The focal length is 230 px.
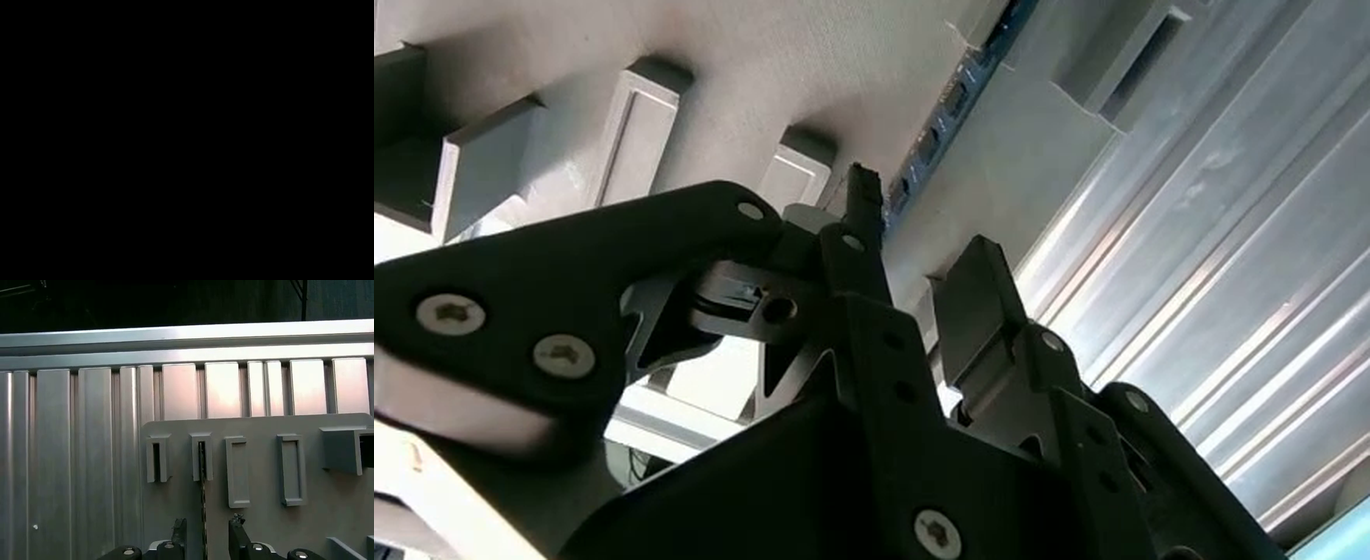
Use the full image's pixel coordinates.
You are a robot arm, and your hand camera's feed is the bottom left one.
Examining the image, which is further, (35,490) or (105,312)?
(105,312)

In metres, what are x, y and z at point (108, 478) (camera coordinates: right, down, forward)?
(-0.070, 0.051, 0.210)

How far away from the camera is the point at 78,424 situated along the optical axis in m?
0.213

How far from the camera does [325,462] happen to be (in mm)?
203

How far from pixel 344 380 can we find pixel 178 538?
0.203m

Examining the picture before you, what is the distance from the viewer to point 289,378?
21.5 centimetres

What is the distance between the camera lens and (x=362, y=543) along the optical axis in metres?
0.201

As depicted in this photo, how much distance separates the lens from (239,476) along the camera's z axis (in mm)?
196

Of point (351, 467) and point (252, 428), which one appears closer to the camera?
point (351, 467)

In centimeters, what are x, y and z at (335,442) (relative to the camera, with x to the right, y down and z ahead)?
(12.3, 1.6, 18.9)

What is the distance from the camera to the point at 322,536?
0.664 feet

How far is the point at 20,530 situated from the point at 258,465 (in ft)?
0.734

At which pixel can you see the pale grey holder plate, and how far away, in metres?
(263,526), 0.203 metres

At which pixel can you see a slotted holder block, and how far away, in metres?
(208, 462), 0.183 metres

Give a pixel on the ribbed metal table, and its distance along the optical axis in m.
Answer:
(58, 456), 0.211 m

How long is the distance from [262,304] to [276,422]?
1036 mm

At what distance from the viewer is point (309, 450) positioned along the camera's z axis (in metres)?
0.205

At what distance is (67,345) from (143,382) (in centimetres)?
8.0

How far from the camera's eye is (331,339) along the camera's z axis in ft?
0.706

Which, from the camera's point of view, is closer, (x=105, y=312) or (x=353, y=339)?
(x=353, y=339)
